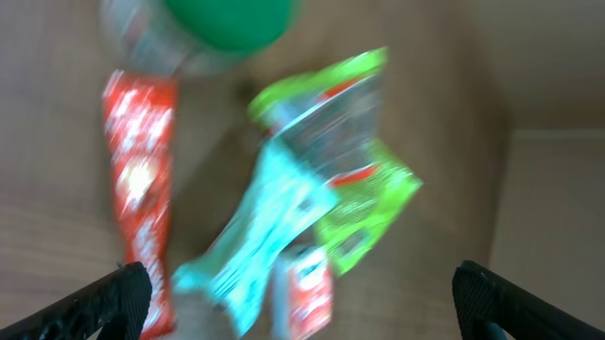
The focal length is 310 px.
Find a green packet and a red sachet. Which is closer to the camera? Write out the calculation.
Green packet: at (316, 109), depth ≈ 25.2 cm
Red sachet: at (139, 97), depth ≈ 18.6 cm
Comparison: 18.6 < 25.2
Closer to the camera: red sachet
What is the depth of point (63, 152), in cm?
16.3
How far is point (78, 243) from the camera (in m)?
0.169
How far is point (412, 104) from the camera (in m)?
0.451
